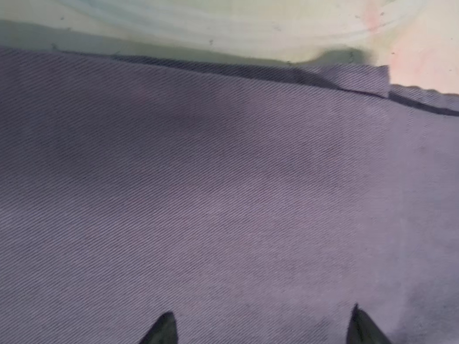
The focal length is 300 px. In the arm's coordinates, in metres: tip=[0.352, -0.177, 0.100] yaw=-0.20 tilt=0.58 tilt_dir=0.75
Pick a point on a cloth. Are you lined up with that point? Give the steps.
Cloth: at (76, 193)
Going straight down, the gripper lands at: (214, 230)
Offset right in the image ~ -0.070 m
Offset up in the image ~ 0.025 m
Image right, in the arm's axes = (cos(yaw), sin(yaw)) = (cos(-0.20), sin(-0.20)) = (0.980, -0.199)
Image up, in the arm's axes = (-sin(yaw), cos(yaw)) = (0.199, 0.980)
Move = offset right * image right + offset up * image up = -0.070 * (0.980, -0.199) + 0.025 * (0.199, 0.980) = (-0.064, 0.038) m
Target = tip + move = (0.352, -0.177) + (-0.064, 0.038) = (0.288, -0.139) m
Distance to move = sqrt((-0.064)**2 + 0.038**2) = 0.074 m
Lined up (within 0.02 m)? 0.074 >= 0.02, so no
